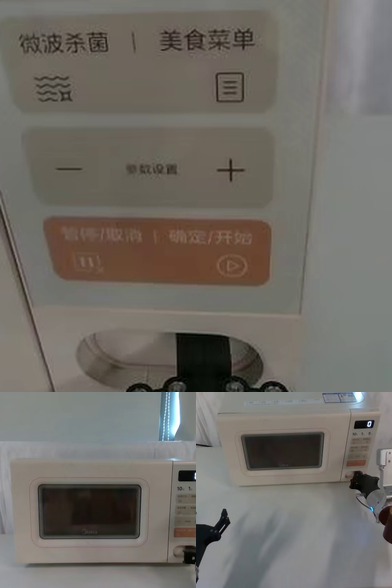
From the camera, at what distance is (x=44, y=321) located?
0.534 feet

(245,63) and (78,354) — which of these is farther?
(78,354)

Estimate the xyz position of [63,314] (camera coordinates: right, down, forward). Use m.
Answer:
(-0.039, 0.034, 0.160)

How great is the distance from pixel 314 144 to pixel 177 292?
5.8 cm

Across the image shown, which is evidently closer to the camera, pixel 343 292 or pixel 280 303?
pixel 280 303

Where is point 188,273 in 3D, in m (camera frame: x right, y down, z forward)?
(-0.002, 0.020, 0.145)

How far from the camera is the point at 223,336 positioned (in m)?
0.16

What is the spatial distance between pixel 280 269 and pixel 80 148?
0.06m

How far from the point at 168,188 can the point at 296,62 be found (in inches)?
1.67

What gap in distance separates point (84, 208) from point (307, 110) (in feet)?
0.19

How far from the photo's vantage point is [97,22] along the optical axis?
0.344 ft

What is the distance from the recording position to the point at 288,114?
11.5 cm

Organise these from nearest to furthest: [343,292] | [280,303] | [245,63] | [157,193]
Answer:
1. [245,63]
2. [157,193]
3. [280,303]
4. [343,292]

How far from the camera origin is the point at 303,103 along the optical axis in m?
0.11

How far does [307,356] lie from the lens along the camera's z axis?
220 millimetres

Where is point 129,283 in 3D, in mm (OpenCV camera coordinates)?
(-18, 23, 149)

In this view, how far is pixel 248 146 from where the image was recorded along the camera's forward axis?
120 millimetres

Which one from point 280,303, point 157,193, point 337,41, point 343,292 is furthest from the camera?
point 337,41

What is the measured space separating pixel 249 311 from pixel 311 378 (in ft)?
0.25

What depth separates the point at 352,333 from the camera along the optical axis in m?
0.23

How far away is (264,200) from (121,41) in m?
0.05

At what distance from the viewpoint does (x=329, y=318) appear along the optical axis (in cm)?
23.5
